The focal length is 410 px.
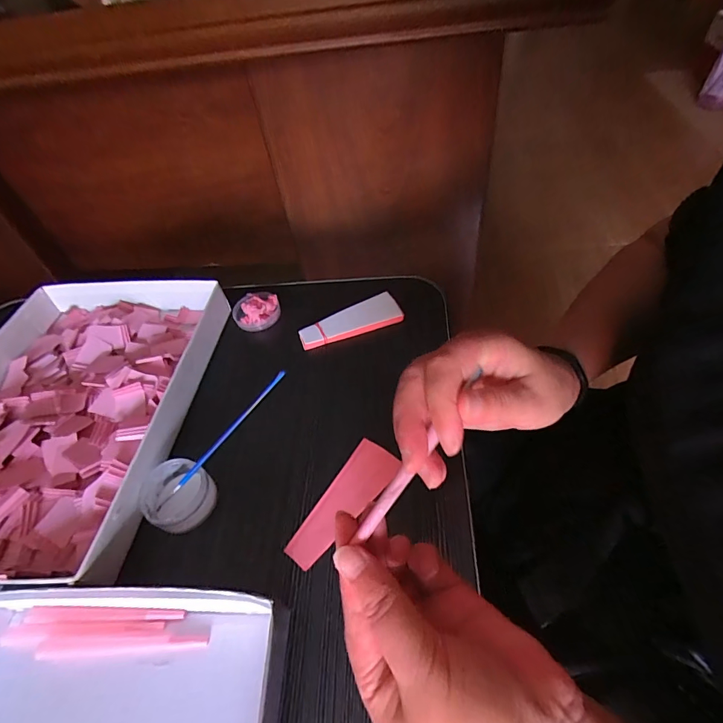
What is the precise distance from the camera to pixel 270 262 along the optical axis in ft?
2.84

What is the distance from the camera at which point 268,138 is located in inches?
24.81

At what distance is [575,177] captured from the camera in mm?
1728

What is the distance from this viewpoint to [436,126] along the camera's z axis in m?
0.57

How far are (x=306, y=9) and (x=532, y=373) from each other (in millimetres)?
415

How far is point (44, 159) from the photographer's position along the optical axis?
2.427 feet

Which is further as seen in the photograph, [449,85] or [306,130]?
[306,130]

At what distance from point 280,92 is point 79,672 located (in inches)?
24.24

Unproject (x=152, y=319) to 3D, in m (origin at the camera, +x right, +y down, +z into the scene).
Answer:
(-0.240, -0.048, 0.470)

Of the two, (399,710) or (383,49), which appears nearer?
(399,710)

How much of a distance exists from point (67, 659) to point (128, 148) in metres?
0.74

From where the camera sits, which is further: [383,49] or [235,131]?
[235,131]

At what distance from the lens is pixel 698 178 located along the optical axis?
1.92m

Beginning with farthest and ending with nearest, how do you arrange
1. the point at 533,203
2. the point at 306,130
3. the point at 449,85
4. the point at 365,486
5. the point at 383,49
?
the point at 533,203, the point at 306,130, the point at 449,85, the point at 383,49, the point at 365,486

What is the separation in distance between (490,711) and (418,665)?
30mm

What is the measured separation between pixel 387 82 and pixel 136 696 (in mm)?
628

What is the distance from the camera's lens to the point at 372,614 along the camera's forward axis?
18.9cm

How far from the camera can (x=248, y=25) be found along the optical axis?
1.357 ft

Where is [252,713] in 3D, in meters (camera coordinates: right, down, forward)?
(-0.065, 0.212, 0.245)

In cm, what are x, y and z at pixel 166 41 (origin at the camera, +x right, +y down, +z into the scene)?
(-20.6, -33.8, 43.1)

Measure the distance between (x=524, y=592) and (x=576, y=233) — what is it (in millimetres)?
1846

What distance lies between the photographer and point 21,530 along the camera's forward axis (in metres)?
0.31

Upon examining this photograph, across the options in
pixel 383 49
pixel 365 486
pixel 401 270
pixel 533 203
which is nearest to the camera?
pixel 365 486
